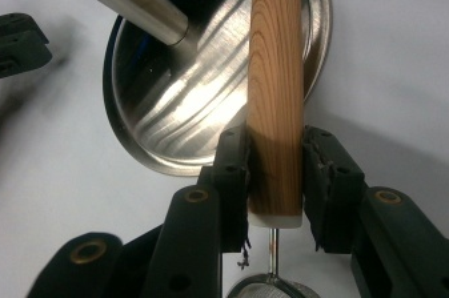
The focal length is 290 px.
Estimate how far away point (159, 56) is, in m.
0.172
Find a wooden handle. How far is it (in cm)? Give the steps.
Location: (275, 117)
Endpoints: (248, 103), (303, 103)
Span in the image = 303 - 248 = 55 px
Physical span ≈ 1.8 cm
Depth = focal length · physical span / span in the image = 290 · 1.8 / 55 = 9.5 cm
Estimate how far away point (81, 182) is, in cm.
18.8
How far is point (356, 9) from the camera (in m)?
0.128
